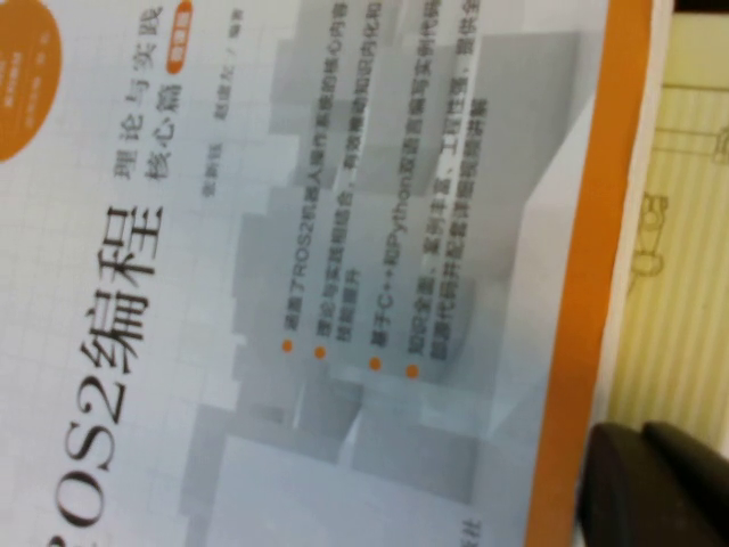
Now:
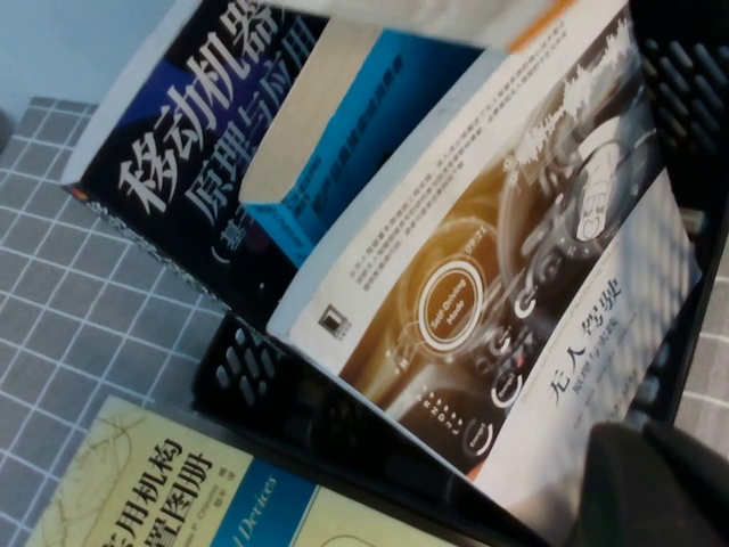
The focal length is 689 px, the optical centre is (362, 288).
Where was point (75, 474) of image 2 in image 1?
out of view
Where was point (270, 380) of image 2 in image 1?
out of view
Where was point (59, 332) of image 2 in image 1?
out of view
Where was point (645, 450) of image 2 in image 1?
on the gripper
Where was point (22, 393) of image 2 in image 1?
out of view
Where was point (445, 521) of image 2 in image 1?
out of view
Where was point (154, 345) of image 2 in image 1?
out of view
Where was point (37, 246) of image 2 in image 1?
out of view
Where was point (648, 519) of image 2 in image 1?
on the gripper
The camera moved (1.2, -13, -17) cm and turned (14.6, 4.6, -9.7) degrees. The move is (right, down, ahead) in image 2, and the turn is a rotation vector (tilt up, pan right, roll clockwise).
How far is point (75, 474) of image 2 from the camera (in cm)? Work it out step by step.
In image 1: out of view, so can't triangulate
Depth ≈ 41.8 cm
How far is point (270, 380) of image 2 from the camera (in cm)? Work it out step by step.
In image 1: out of view, so can't triangulate
Depth ≈ 44.8 cm
